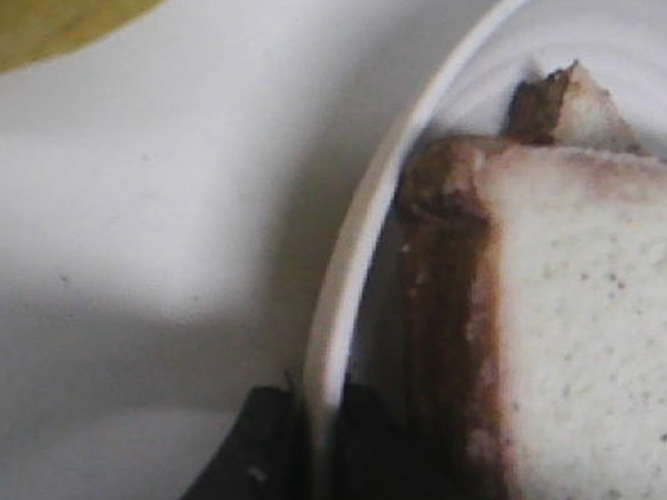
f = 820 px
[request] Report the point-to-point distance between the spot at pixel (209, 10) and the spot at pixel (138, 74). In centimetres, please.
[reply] 2.0 centimetres.
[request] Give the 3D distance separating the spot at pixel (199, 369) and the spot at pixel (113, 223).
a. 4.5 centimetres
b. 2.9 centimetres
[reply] b
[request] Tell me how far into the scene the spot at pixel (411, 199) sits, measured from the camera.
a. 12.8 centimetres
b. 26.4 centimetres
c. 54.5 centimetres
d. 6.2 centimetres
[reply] a
